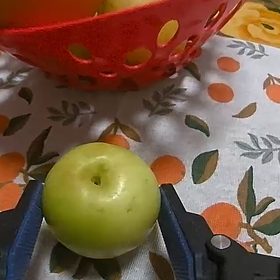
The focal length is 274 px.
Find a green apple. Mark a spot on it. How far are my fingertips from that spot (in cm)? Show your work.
Where the fingertips would meet: pixel (102, 192), depth ~ 12.9 cm
Green apple: pixel (102, 200), depth ~ 9.5 cm
Ahead = object depth - fingertip depth = 9.5 - 12.9 = -3.4 cm
Right of the fingertips ~ -0.1 cm
Down from the fingertips ~ -0.7 cm
Straight-line distance = sqrt(ahead**2 + right**2 + down**2) = sqrt((-3.4)**2 + (-0.1)**2 + (-0.7)**2) = 3.5 cm
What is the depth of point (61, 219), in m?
0.099
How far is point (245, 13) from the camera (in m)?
0.759
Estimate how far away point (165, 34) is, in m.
0.130
